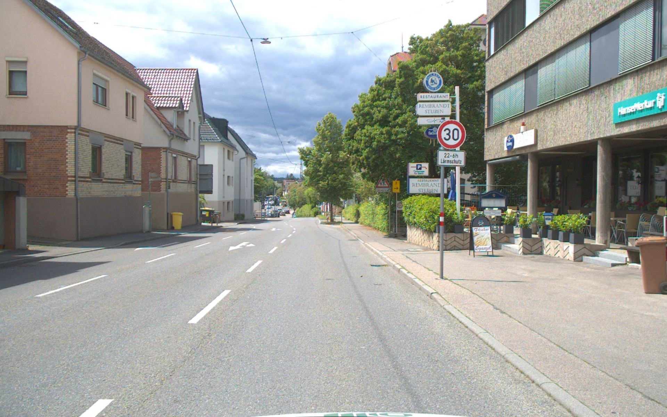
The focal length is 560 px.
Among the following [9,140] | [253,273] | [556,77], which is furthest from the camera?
[9,140]

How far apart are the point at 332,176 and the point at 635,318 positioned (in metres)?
50.6

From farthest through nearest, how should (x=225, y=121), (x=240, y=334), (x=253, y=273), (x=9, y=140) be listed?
(x=225, y=121)
(x=9, y=140)
(x=253, y=273)
(x=240, y=334)

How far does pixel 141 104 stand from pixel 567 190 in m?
22.1

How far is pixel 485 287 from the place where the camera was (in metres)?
10.6

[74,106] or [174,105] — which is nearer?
[74,106]

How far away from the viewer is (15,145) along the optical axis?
75.7 ft

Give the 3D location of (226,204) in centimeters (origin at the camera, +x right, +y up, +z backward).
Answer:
(-1258, 11, -6253)

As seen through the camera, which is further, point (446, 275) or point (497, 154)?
point (497, 154)

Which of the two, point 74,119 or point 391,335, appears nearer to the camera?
point 391,335

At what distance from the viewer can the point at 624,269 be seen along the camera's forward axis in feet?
41.2

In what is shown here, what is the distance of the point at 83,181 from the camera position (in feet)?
77.1

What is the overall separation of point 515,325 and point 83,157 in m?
21.0

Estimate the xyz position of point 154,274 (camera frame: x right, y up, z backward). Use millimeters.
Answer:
(-4213, -1508, -12821)

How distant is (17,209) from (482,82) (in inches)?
841

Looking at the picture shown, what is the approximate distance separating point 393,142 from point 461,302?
63.5 ft

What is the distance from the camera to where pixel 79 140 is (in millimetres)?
22879

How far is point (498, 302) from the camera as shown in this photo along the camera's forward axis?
9002mm

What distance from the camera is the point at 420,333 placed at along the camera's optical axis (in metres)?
7.13

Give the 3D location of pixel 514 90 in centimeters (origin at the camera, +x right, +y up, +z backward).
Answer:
(711, 443, -2270)

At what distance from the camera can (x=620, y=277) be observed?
37.7 feet

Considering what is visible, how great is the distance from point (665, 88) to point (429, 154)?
64.1 feet

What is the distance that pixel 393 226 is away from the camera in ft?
104
